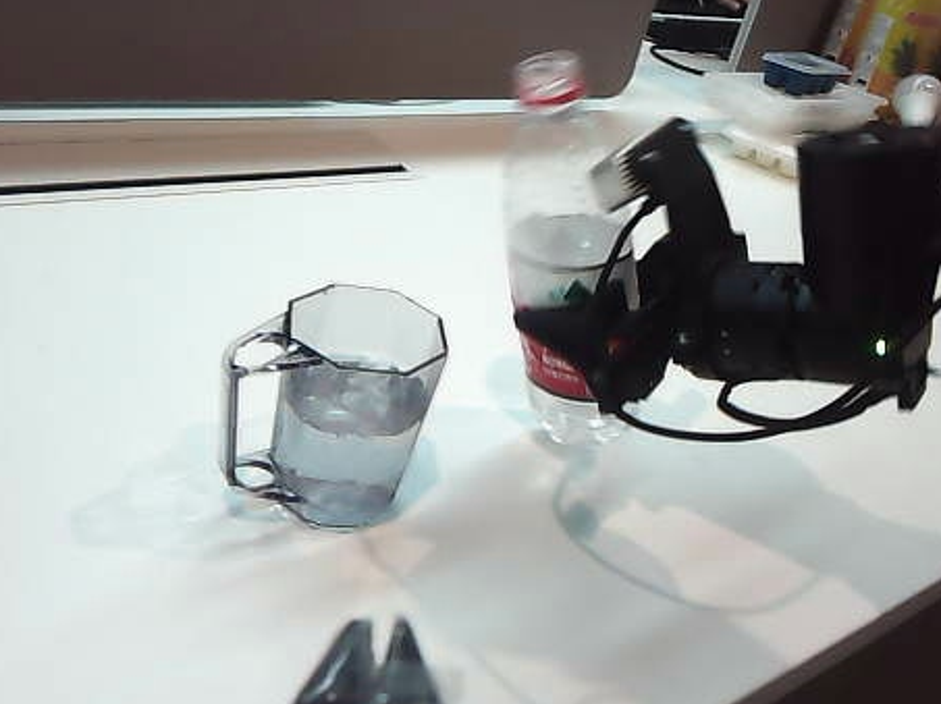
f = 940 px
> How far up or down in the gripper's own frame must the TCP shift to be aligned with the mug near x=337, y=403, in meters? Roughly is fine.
0.19 meters down.
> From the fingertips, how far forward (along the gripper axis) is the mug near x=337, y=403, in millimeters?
Around 294 millimeters.
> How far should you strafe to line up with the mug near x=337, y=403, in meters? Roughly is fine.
0.06 meters left.
